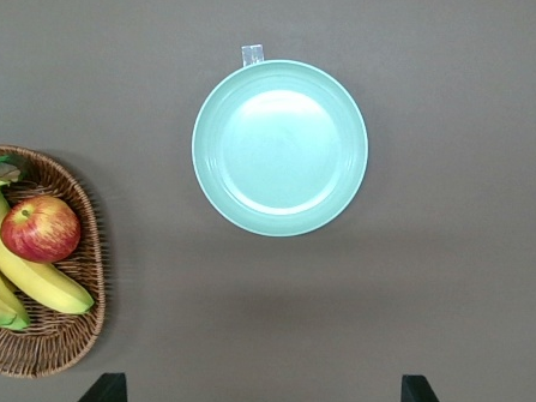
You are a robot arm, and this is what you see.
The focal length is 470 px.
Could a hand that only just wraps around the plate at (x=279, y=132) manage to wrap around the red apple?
Yes.
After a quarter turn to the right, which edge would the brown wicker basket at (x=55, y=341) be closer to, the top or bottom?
Top.
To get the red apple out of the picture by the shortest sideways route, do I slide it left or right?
Left.
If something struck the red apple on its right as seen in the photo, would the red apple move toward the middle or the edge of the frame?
The edge.
